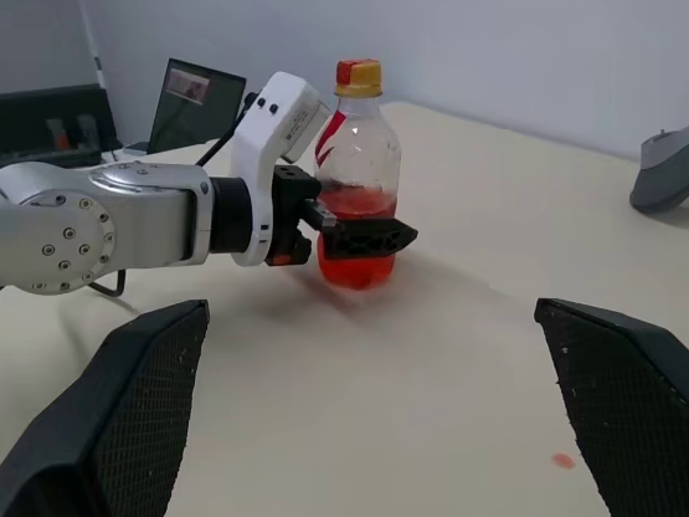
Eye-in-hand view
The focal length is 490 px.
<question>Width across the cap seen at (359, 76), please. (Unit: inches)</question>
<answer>1.2 inches</answer>
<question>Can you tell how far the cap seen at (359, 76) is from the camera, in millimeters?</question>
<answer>323 millimeters</answer>
